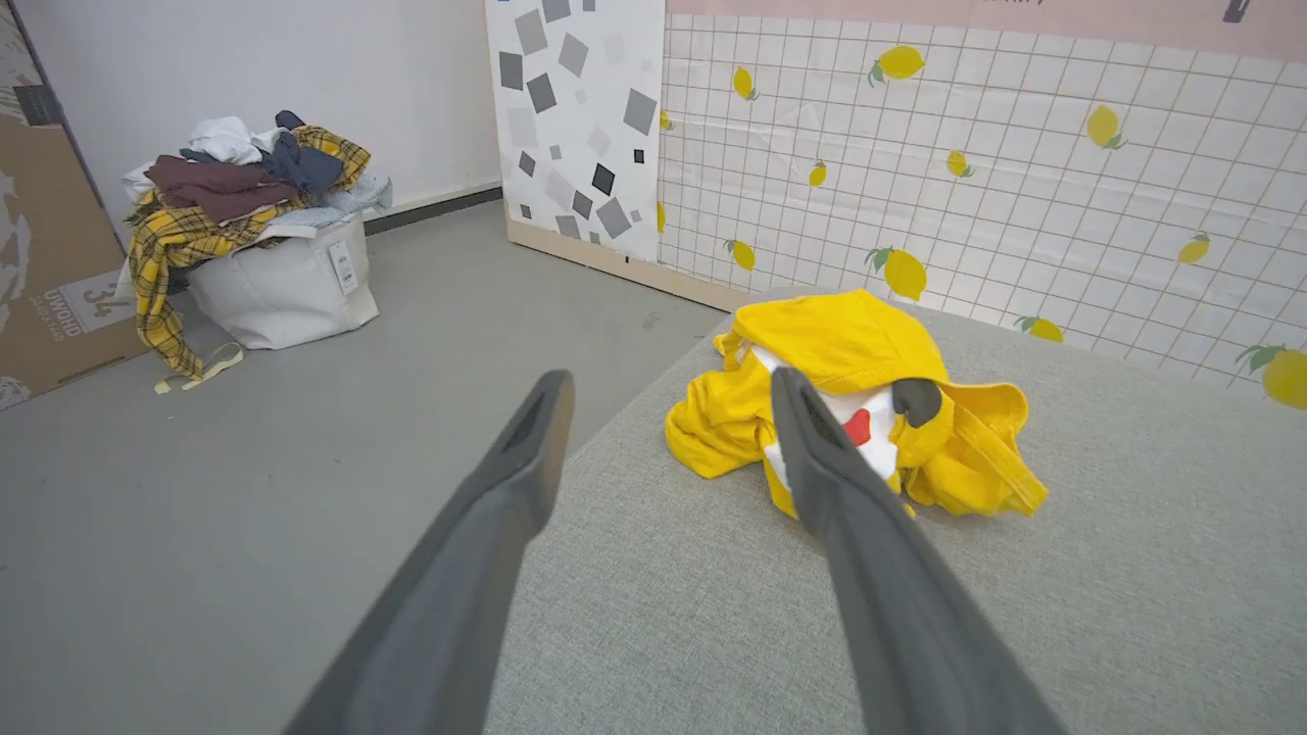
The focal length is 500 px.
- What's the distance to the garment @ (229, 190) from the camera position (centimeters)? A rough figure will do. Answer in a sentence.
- The garment @ (229, 190) sits 88 cm from the camera.
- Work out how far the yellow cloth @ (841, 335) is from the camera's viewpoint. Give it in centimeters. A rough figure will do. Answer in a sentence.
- Relative to the camera, the yellow cloth @ (841, 335) sits at a depth of 28 cm.
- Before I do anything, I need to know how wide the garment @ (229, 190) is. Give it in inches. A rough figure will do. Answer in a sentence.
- Measured across, the garment @ (229, 190) comes to 4 in.
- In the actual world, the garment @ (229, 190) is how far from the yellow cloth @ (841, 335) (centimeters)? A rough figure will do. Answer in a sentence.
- The straight-line distance between the garment @ (229, 190) and the yellow cloth @ (841, 335) is 108 cm.
